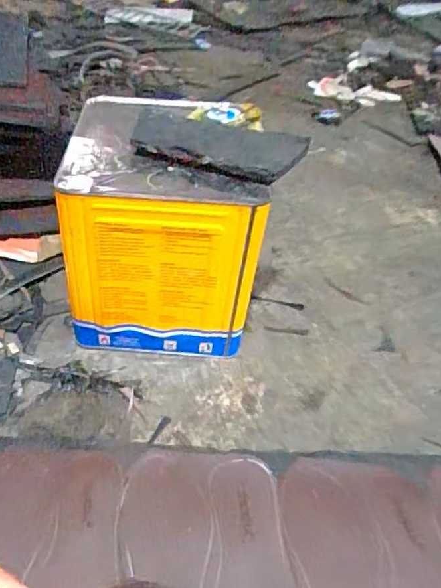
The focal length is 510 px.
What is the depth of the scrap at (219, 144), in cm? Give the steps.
Endpoints: (132, 131), (299, 161)
True size ≈ 19.5 cm
Size in the image = √((299 - 132)² + (161 - 131)²) = 170 px
Distance = focal length · true size / size in the image = 510 · 19.5 / 170 = 58.5 cm
